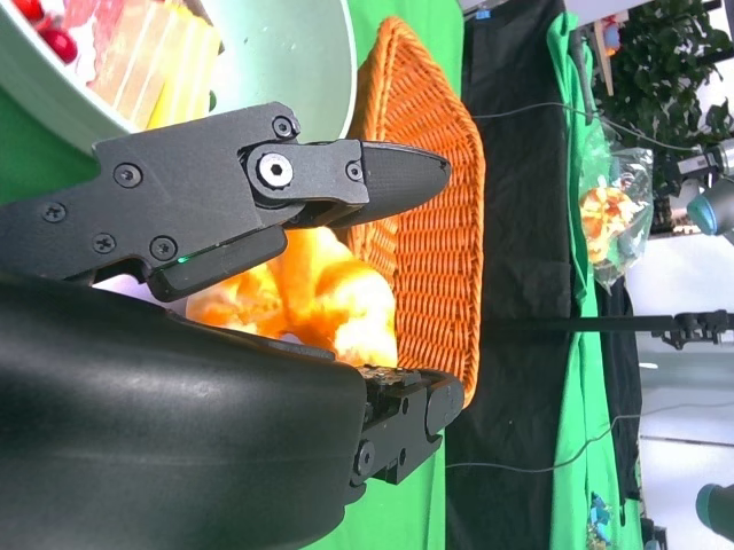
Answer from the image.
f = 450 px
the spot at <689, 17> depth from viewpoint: 352.3 cm
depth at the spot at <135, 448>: 6.2 cm
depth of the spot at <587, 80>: 102.0 cm
